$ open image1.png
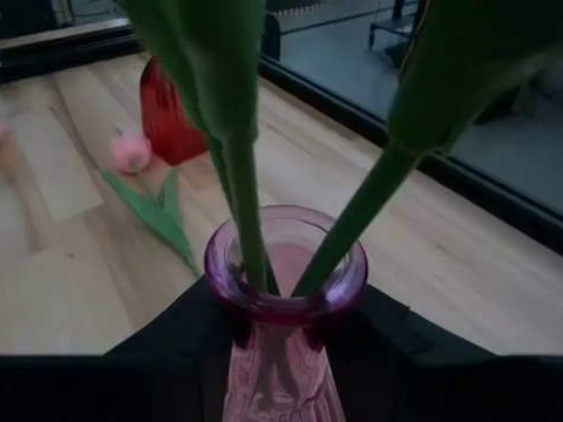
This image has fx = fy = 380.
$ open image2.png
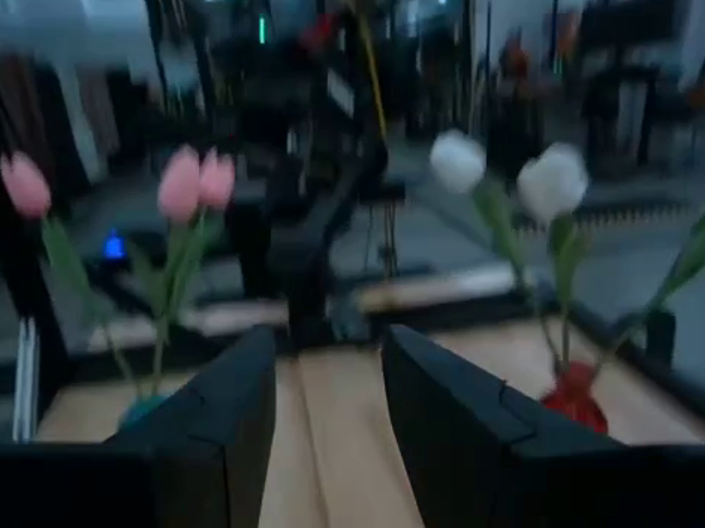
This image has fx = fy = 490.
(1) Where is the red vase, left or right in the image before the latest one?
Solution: Left.
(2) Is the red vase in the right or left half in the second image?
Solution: Right.
